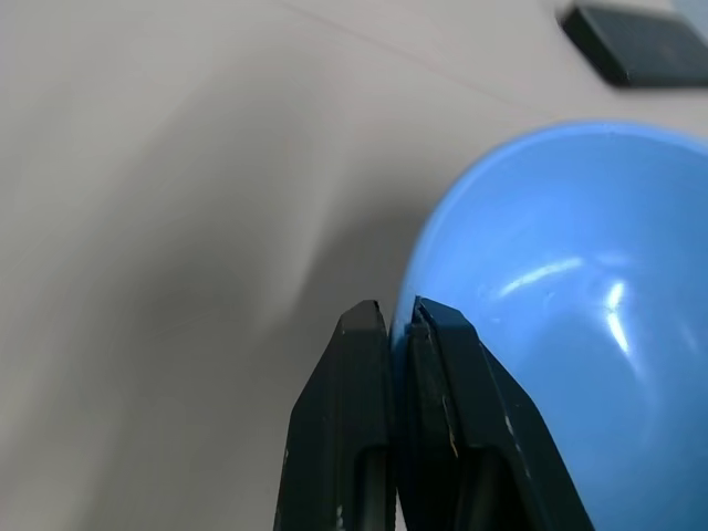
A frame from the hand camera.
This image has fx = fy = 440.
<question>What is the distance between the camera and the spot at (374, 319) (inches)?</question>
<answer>3.1 in</answer>
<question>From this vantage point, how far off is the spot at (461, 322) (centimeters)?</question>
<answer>7.7 cm</answer>
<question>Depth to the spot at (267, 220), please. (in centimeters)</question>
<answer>16.4 cm</answer>
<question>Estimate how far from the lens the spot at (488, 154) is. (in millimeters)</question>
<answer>94 mm</answer>
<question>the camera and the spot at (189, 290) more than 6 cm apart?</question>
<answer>Yes</answer>
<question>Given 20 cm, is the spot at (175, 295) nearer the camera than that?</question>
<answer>Yes</answer>
